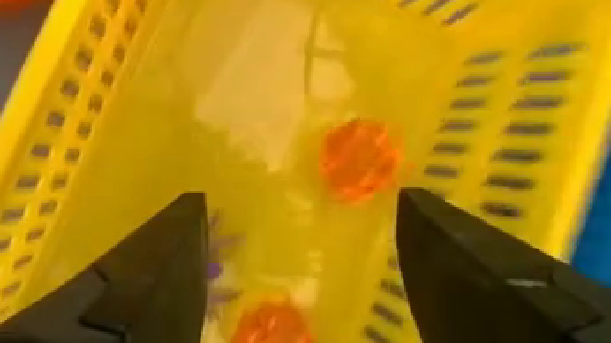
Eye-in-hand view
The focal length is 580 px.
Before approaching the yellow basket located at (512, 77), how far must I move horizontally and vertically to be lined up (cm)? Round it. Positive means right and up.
(6, 2)
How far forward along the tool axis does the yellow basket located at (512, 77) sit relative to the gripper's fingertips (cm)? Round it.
5
